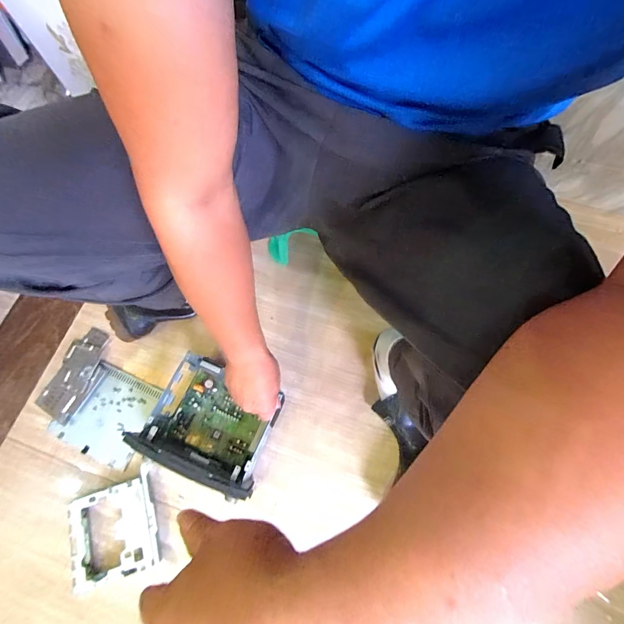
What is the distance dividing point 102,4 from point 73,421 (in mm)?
691

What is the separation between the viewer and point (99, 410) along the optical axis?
64.7 cm

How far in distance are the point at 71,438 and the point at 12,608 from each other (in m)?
0.265

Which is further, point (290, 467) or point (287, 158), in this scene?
point (290, 467)

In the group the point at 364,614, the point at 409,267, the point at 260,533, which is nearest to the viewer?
the point at 364,614

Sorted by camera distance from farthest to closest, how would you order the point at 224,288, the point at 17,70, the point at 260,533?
1. the point at 17,70
2. the point at 224,288
3. the point at 260,533

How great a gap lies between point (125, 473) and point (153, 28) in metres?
0.672

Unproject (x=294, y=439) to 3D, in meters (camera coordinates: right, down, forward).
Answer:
(-0.034, 0.239, 0.624)

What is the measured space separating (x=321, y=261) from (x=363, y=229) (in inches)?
14.95

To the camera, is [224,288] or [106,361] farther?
[106,361]

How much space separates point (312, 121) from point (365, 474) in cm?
55.9

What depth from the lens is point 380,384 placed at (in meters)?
0.594

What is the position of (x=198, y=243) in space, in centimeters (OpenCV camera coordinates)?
(-10.3, -6.2, 30.1)

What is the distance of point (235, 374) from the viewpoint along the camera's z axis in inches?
17.89

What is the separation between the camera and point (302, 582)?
5.21 inches

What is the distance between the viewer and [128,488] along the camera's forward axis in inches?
22.64

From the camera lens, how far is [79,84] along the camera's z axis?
722 mm

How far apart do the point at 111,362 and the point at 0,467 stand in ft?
0.853

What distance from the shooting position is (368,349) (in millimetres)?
666

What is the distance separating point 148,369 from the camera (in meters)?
0.675

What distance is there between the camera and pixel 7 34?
0.844m

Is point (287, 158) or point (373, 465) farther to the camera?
point (373, 465)

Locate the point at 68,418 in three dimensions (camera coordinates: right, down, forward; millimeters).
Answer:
(-467, 204, 638)
